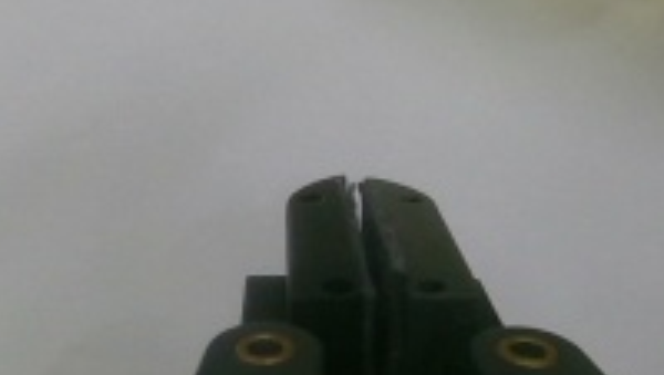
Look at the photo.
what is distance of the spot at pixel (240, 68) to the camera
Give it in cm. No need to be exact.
18
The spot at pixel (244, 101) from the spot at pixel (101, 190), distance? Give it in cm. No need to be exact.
4
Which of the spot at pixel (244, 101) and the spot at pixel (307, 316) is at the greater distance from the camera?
spot at pixel (244, 101)
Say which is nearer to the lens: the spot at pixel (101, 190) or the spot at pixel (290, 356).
spot at pixel (290, 356)
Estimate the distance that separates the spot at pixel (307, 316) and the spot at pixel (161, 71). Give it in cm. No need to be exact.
10
